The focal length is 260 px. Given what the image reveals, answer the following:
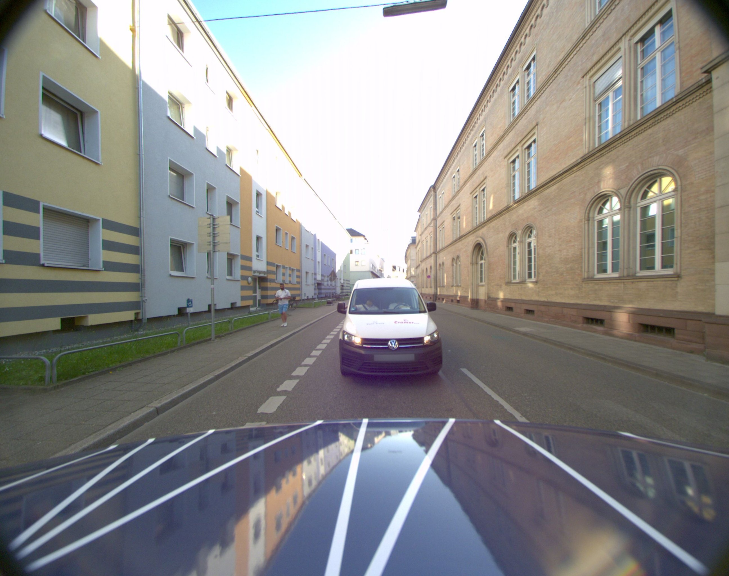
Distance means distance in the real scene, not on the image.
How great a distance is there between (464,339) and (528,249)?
7018 mm

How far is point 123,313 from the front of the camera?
7329 mm

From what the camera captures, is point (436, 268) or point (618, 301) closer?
point (618, 301)

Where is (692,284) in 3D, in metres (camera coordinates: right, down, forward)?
(7.34, -0.14, 5.76)

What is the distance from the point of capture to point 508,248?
45.7ft

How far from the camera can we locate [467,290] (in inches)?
803

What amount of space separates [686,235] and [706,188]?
990 millimetres

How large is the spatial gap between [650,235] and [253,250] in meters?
16.5

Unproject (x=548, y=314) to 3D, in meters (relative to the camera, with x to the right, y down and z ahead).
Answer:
(7.51, 0.98, 10.54)

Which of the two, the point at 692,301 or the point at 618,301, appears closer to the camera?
the point at 692,301

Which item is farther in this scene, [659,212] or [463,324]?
[463,324]

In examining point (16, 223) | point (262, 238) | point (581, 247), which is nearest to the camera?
point (16, 223)

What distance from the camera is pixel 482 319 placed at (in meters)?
13.5

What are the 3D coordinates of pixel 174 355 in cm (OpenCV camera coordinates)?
(-445, 150, 596)

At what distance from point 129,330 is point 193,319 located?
2.73 m

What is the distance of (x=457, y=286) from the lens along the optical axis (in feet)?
75.0

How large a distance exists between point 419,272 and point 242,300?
3725 cm

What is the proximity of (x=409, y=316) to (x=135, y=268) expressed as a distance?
8.35 metres

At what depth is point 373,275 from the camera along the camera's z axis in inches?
2772

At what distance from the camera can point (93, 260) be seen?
6.62 meters

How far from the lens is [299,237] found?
77.3ft

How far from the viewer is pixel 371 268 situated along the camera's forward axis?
6816 centimetres

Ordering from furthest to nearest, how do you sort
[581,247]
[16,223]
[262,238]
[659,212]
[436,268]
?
[436,268], [262,238], [581,247], [659,212], [16,223]
